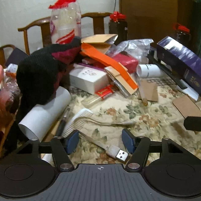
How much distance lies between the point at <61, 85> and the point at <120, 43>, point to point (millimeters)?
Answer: 209 millimeters
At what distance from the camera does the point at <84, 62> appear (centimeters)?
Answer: 28.3 centimeters
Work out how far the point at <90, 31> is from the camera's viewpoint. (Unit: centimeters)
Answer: 110.3 centimeters
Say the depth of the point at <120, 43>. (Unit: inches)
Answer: 12.3 inches
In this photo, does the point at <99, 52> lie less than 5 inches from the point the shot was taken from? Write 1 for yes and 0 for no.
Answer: 0
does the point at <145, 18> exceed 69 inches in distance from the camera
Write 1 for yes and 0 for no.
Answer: 0
